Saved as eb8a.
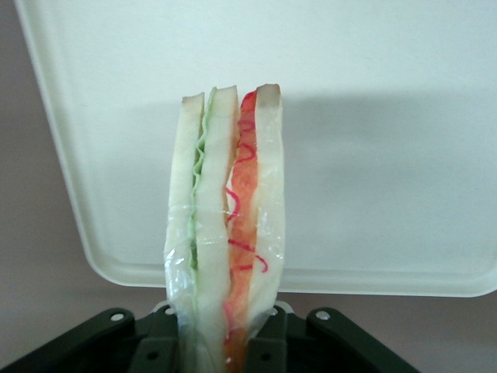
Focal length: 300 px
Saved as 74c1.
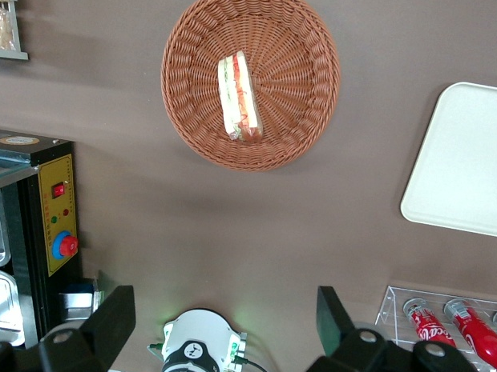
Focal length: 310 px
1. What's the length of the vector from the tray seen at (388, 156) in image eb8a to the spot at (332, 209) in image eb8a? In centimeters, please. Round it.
6 centimeters.
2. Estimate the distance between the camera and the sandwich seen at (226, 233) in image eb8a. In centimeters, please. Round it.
11 centimeters.
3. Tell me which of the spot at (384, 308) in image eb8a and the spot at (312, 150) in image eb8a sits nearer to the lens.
The spot at (312, 150) in image eb8a.
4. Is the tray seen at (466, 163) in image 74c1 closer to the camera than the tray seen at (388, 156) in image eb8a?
No.
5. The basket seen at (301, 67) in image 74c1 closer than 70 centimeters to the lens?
Yes.
